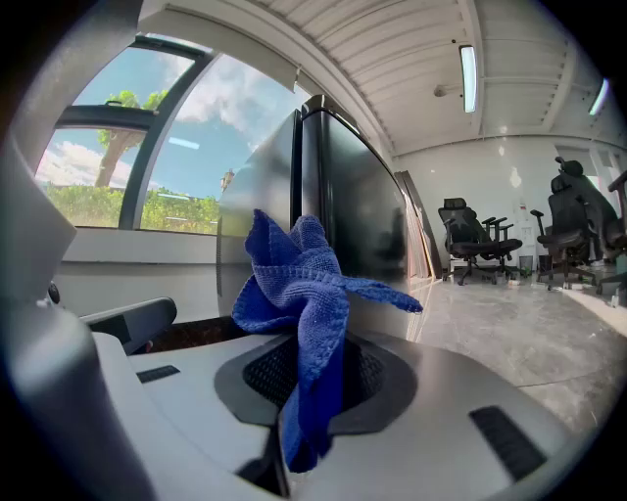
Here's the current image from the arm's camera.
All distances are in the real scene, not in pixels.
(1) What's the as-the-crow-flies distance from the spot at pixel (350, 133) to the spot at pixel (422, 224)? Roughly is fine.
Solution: 240 cm
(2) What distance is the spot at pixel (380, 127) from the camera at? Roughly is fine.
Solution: 215 cm
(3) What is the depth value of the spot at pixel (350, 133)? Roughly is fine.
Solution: 14 cm
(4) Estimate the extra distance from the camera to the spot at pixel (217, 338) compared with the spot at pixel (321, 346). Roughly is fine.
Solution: 37 cm
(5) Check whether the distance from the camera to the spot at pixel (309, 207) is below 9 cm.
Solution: no
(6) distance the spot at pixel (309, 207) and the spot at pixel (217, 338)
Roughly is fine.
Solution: 59 cm
